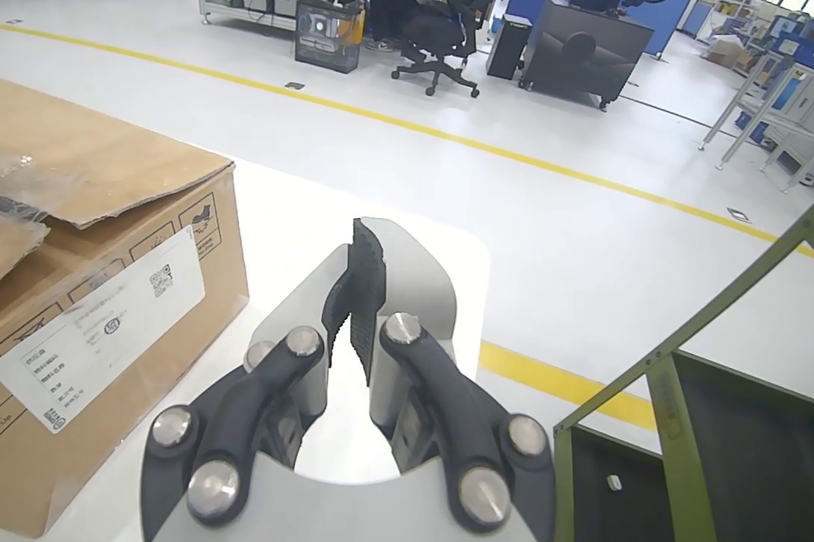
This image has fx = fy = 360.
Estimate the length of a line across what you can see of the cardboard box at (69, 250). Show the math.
Physical size ~ 29.9 cm
Endpoints: (69, 103), (69, 502)
Size in the image = 502 - 103 = 399 px
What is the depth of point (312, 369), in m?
0.082
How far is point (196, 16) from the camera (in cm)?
337.8
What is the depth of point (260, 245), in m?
0.440
